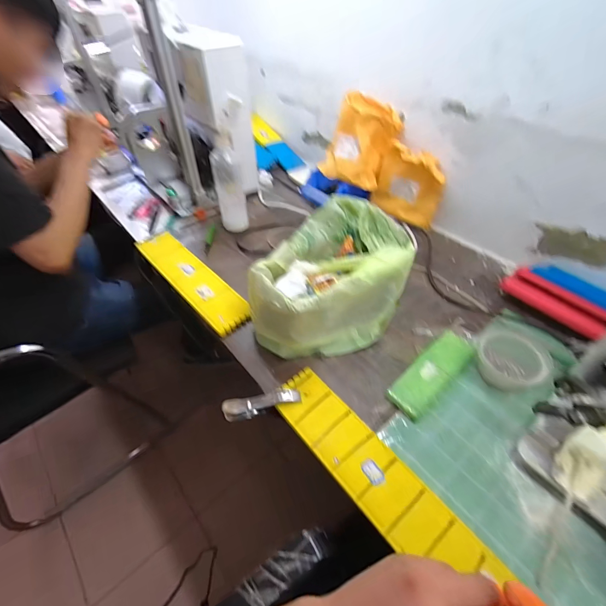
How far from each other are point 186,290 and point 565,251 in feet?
2.49

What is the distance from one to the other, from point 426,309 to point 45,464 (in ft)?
4.26

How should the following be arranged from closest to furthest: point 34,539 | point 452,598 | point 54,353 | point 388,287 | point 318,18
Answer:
point 452,598 < point 388,287 < point 54,353 < point 318,18 < point 34,539

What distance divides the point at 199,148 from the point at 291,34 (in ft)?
1.34

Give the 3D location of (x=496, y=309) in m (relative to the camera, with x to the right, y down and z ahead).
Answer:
(0.378, 0.012, 0.615)

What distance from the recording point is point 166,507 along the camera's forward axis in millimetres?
945

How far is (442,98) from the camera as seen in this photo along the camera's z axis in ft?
2.15

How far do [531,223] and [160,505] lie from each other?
47.65 inches

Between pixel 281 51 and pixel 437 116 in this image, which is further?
pixel 281 51

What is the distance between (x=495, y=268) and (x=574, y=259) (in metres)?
0.13

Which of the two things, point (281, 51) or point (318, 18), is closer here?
point (318, 18)

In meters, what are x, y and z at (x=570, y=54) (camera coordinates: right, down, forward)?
(0.419, -0.389, 0.493)

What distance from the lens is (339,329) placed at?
0.56 m

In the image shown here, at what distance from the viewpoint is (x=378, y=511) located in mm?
379

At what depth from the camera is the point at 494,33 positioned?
536mm

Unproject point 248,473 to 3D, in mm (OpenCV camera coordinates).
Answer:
(-181, 566, 1048)

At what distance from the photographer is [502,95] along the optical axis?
22.28 inches

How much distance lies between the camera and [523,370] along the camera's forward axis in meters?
0.50

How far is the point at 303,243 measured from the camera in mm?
582

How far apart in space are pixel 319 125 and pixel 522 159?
1.807ft

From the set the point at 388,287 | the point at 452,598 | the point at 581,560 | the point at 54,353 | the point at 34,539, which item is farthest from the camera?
the point at 34,539

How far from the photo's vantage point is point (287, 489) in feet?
3.43

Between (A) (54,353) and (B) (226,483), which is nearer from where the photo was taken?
(A) (54,353)
